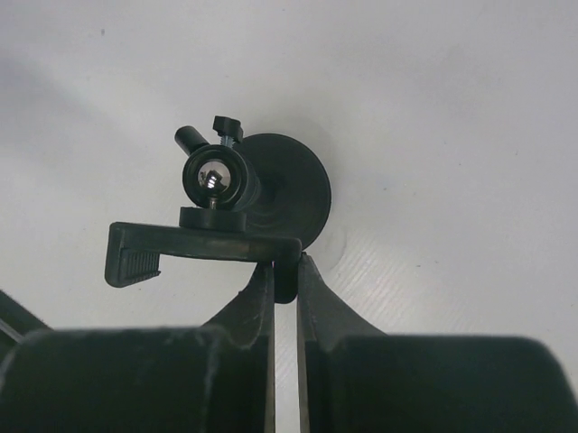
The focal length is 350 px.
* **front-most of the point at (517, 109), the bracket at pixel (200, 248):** The bracket at pixel (200, 248)
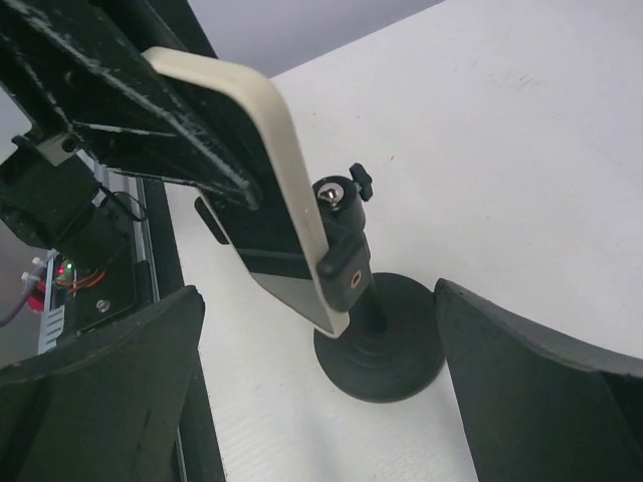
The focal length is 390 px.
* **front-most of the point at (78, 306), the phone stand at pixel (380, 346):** The phone stand at pixel (380, 346)
